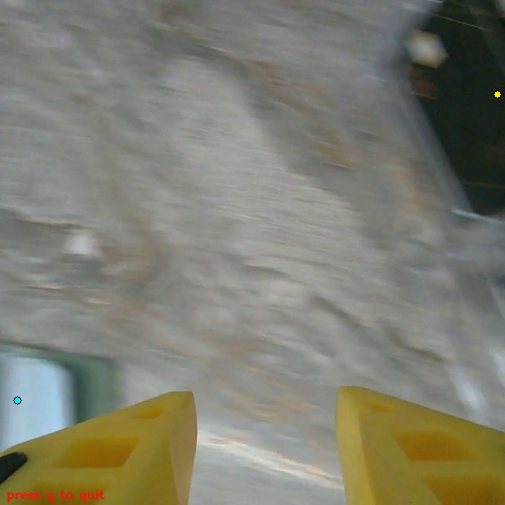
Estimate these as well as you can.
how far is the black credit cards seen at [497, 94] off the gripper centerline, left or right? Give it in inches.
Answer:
3.5 inches right
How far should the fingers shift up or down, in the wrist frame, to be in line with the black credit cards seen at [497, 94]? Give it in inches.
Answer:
2.4 inches up
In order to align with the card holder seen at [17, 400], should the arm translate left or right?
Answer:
left
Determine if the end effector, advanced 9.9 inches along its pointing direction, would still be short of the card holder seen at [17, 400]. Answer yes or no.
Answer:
no
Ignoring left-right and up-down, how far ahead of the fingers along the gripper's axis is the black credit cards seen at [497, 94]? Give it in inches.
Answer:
3.7 inches
